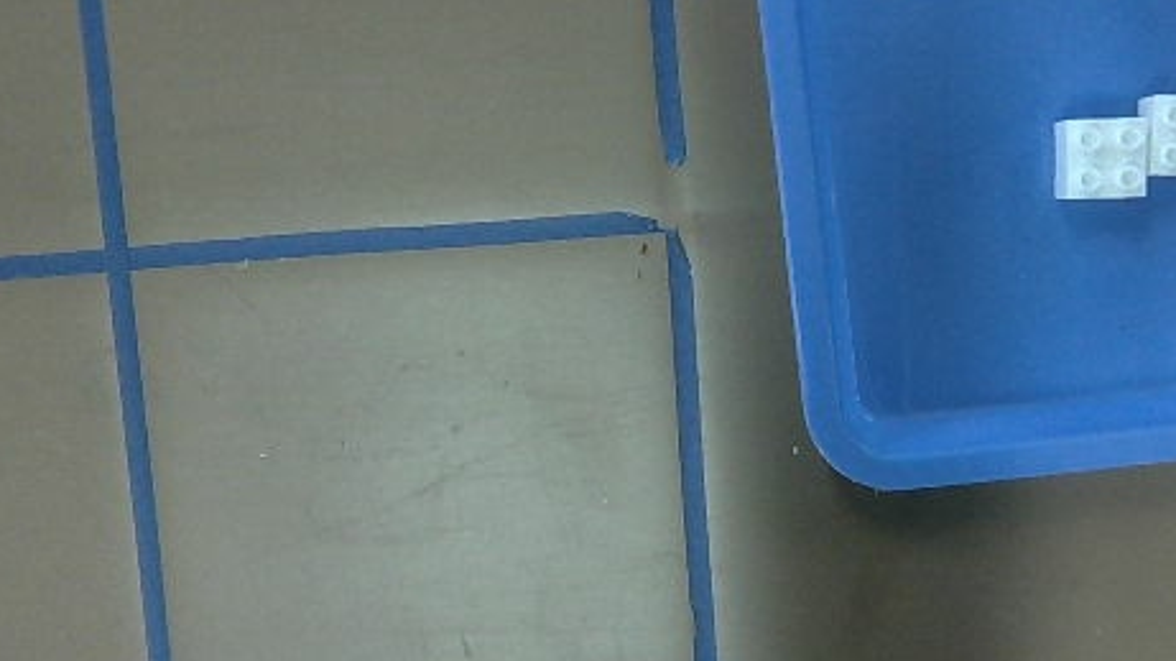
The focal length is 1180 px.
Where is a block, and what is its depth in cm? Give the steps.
Pixel: (1098, 151)
Edge pixels: (1057, 158), (1146, 158)
Apparent size = 1146 - 1057 = 89 px
Real size ≈ 3.6 cm
Distance = focal length * real size / apparent size = 1180 * 3.6 / 89 = 47.7 cm
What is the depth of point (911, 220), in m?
0.500
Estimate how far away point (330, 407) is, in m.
0.512
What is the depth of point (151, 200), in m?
0.505
